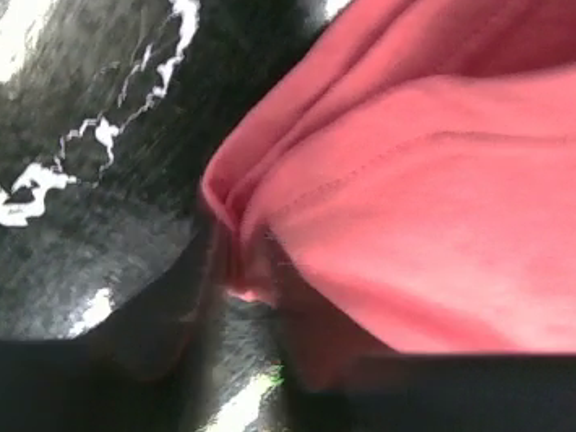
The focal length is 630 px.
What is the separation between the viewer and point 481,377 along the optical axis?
0.04 meters

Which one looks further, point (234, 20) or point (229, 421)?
point (229, 421)

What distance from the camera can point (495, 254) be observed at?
0.15 m

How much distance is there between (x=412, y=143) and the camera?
5.36 inches

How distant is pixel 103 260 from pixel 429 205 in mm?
80

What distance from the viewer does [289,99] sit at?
0.13 m

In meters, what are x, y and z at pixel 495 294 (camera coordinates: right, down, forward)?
(0.049, 0.018, 0.156)

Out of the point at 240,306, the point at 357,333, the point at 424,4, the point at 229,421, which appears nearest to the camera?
the point at 357,333

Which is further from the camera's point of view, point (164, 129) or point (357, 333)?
point (164, 129)

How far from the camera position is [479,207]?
14.3cm

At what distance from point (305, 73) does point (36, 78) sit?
2.24 inches

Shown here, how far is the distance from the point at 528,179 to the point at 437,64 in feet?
0.11

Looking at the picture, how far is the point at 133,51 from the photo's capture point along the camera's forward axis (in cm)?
12.7

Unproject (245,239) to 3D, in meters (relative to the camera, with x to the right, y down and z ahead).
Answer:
(-0.010, 0.005, 0.151)

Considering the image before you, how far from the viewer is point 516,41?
0.13 metres

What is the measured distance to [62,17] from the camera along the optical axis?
122mm

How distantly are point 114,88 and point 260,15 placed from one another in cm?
3.5

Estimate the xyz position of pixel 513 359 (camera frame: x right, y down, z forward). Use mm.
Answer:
(12, 8, 35)

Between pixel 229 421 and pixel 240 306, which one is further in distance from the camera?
pixel 229 421

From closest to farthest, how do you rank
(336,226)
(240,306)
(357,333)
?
(357,333) < (336,226) < (240,306)

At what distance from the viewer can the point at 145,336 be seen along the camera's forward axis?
0.08 metres
